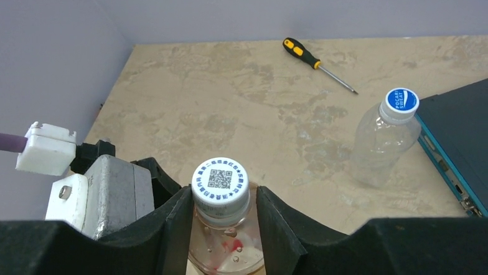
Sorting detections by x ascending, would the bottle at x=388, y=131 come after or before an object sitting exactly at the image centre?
After.

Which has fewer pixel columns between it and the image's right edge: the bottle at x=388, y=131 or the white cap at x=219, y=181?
The bottle.

